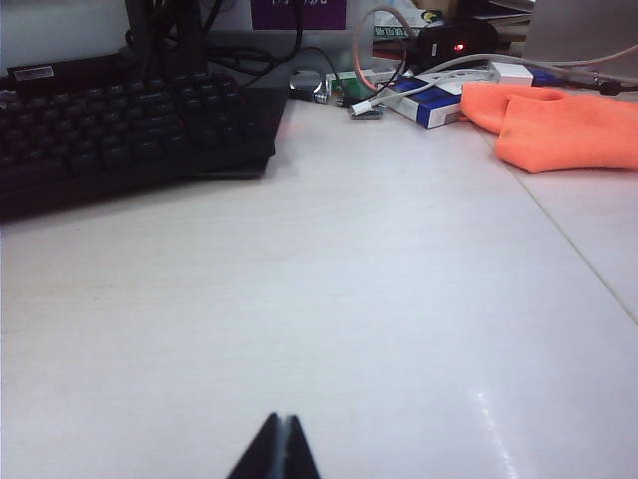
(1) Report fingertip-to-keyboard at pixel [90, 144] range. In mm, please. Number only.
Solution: 353
